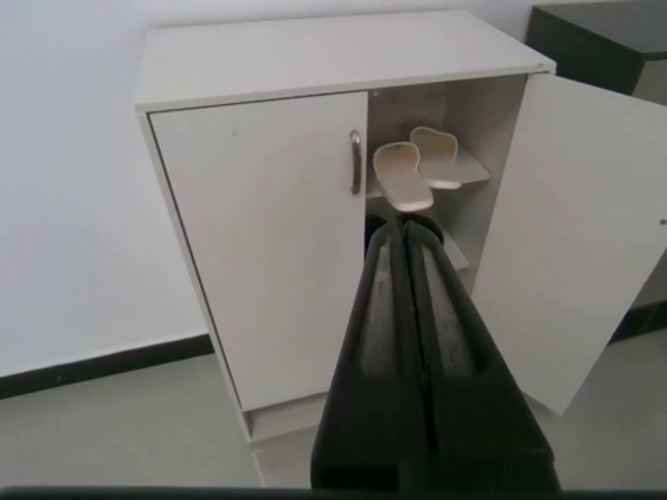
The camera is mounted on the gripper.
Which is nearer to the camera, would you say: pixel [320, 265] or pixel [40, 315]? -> Pixel [320, 265]
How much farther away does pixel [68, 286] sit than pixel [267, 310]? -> Approx. 22.1 cm
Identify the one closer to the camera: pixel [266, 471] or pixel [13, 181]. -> Pixel [13, 181]
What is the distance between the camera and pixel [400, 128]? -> Approx. 85.0 cm
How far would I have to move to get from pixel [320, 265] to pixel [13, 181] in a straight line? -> Approx. 51.2 cm
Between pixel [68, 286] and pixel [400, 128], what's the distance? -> Approx. 70.5 cm
